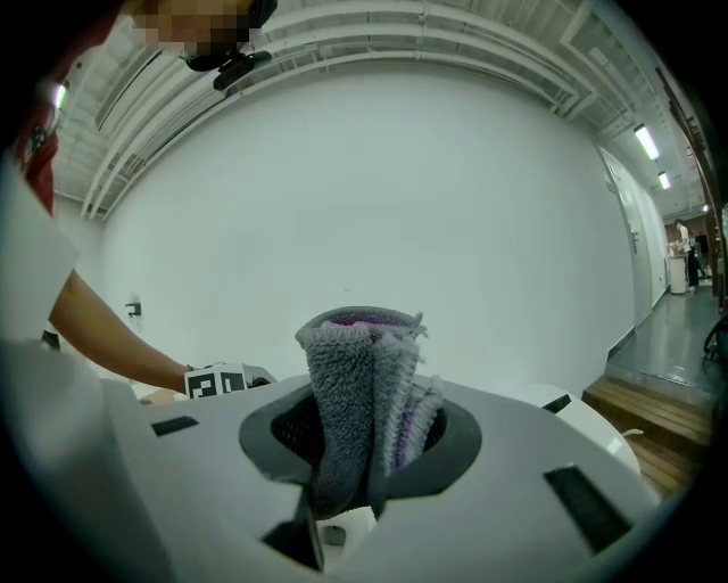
1. What's the depth to the point at 484,163?
64.8 cm.
2. What's the distance from my viewpoint to the point at 334,224?
66.8 cm.
3. Work out how far the point at 360,140 is from the camera's viewpoint.
69.0 cm.
4. Depth estimate for the point at 452,177, please.
65.3 cm.
5. I'd like the distance from the camera to the point at 287,362.
65.1 cm.
6. What's the distance from my viewpoint to the point at 237,161?
73.2 cm.
